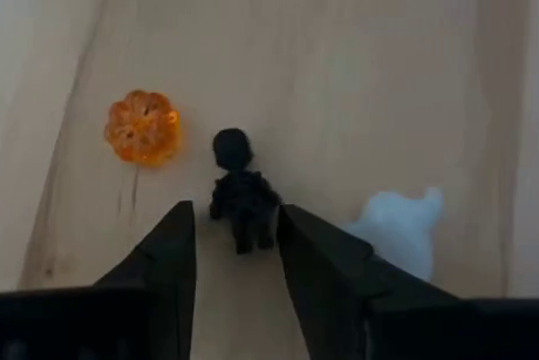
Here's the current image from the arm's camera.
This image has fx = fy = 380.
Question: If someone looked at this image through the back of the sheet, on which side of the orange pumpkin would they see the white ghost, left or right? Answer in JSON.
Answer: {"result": "left"}

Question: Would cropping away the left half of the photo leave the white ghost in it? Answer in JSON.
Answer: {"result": "yes"}

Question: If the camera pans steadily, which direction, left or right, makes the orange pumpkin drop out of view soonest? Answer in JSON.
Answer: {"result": "right"}

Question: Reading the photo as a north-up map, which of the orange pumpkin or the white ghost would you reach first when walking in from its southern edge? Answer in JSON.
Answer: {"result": "the white ghost"}

